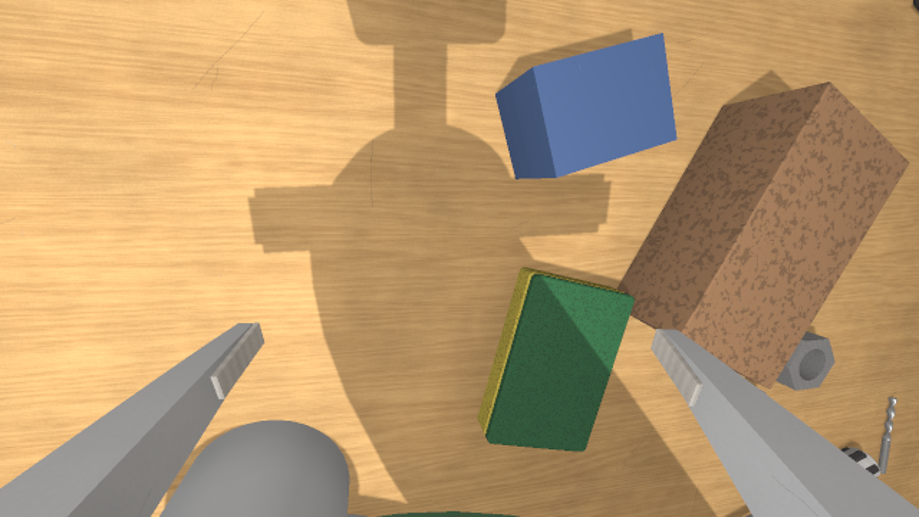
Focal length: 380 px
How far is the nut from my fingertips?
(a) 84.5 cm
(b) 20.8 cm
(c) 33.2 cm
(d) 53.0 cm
(c) 33.2 cm
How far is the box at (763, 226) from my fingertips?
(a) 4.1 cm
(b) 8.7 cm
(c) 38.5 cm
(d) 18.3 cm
(d) 18.3 cm
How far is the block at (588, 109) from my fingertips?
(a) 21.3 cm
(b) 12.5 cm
(b) 12.5 cm
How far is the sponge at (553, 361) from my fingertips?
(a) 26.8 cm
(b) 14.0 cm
(b) 14.0 cm
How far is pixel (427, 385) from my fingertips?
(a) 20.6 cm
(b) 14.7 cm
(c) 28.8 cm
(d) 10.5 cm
(b) 14.7 cm
